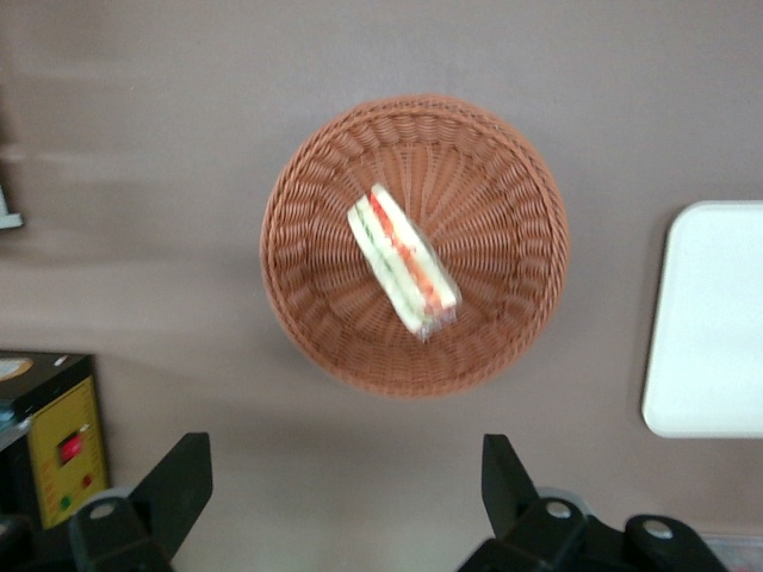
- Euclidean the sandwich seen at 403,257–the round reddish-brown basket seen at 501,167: 136 millimetres
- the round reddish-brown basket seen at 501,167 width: 291 millimetres
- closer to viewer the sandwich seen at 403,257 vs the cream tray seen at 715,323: the sandwich
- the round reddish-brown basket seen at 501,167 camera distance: 441 millimetres
